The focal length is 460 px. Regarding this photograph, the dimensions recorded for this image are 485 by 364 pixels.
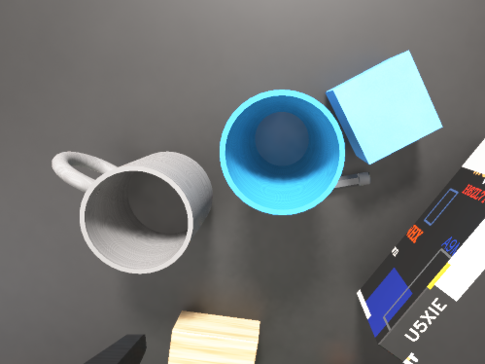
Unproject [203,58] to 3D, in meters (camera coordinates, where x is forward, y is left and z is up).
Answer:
(0.360, 0.028, 0.093)

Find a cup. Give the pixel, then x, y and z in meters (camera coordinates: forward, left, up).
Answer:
(282, 152), at (0.363, -0.032, 0.023)

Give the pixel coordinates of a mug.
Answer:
[139,208]

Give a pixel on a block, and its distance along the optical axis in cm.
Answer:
(213, 352), 36.0 cm

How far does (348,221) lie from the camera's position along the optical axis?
371 millimetres

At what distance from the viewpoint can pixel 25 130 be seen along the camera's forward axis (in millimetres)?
381

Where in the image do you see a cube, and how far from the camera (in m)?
[384, 108], 0.300 m

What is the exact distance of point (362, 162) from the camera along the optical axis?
14.27 inches

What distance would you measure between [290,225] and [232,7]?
0.17m

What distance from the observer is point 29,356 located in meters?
0.41

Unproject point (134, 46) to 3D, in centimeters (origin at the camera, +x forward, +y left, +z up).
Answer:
(36.3, 7.8, 10.0)

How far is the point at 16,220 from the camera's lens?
394 millimetres

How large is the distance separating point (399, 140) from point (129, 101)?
0.21 metres

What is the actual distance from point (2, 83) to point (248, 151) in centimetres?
19.5

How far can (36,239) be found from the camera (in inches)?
15.55

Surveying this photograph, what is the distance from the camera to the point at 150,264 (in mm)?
306

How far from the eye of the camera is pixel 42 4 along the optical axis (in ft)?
1.19
